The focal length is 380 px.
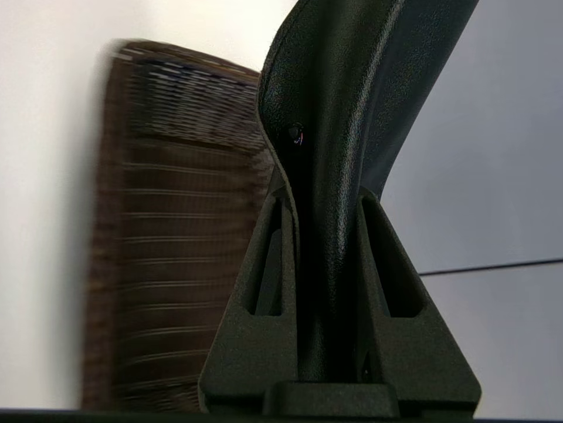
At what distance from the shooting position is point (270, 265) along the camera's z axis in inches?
3.85

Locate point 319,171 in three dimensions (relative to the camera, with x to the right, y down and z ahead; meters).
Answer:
(0.010, -0.010, 0.101)

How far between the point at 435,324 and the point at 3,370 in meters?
0.375

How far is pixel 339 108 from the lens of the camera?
0.098 metres

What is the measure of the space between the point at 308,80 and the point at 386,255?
0.050 meters

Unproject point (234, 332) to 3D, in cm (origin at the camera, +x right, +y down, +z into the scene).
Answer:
(-1.0, 2.5, 7.6)

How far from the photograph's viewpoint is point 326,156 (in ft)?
0.329

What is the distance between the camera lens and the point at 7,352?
30.6 cm

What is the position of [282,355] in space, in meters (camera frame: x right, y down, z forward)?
(0.000, 0.028, 0.072)

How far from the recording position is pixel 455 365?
0.072m

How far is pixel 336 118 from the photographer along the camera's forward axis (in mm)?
99

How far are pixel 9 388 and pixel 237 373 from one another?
35.0 centimetres

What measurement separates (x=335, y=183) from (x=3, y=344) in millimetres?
361

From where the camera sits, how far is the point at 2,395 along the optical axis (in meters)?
0.290

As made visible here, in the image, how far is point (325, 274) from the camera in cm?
10.1

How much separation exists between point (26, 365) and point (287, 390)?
14.27 inches

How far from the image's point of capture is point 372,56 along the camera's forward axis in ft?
0.310
